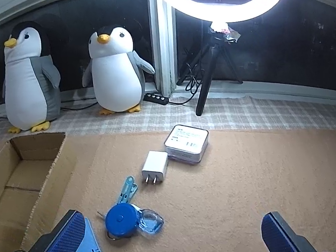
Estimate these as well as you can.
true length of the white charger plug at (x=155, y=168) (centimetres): 6
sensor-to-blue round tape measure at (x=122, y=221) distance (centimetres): 27
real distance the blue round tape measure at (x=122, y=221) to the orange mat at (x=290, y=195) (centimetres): 27
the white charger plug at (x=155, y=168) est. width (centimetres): 4
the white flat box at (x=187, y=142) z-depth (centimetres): 37
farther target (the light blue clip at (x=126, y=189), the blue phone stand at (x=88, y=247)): light blue clip
